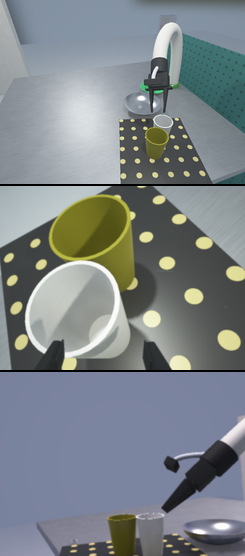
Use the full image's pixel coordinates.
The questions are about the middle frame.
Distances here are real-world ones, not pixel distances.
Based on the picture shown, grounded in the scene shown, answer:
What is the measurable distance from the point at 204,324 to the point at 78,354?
0.139 meters

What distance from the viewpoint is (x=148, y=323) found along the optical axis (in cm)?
21.2

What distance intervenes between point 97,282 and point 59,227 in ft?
0.239

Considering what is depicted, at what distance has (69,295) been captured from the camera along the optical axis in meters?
0.173

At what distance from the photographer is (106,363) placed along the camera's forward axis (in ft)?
0.659

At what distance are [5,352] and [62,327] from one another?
12.3 centimetres

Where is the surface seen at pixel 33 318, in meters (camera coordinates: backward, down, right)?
(-0.137, 0.030, -0.067)

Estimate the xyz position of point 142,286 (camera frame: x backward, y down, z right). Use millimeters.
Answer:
(-235, 11, 23)

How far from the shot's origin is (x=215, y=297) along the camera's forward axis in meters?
0.211

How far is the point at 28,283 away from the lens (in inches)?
10.92

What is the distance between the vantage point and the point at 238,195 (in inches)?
10.63

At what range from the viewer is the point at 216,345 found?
0.189 metres

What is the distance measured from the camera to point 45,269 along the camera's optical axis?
28.3 centimetres
